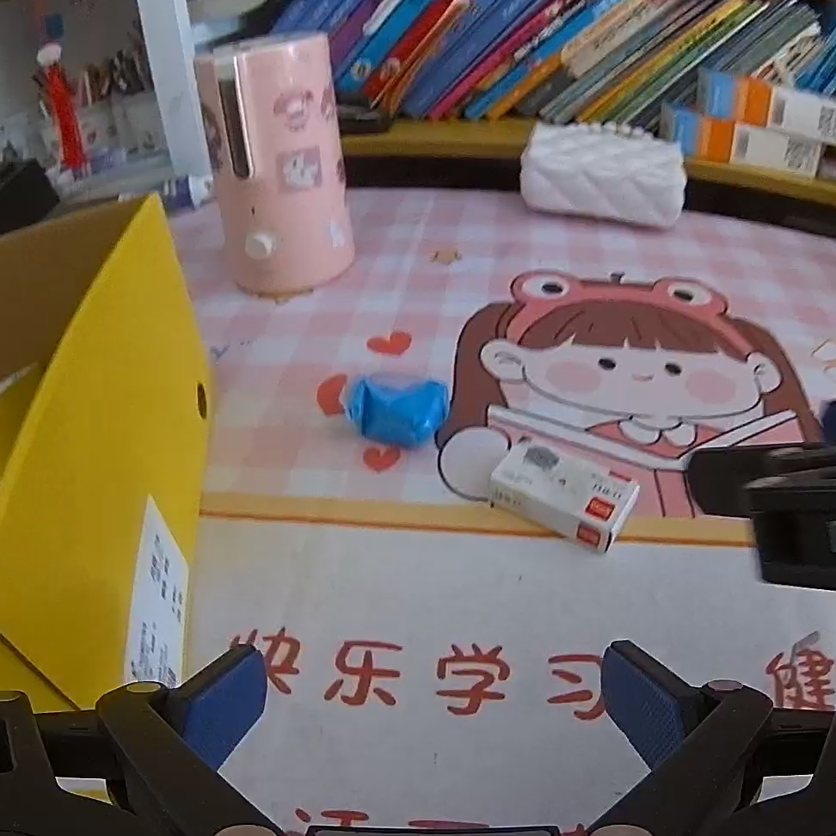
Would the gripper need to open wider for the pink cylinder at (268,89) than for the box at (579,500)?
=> Yes
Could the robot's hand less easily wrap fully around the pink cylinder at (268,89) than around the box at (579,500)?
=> Yes
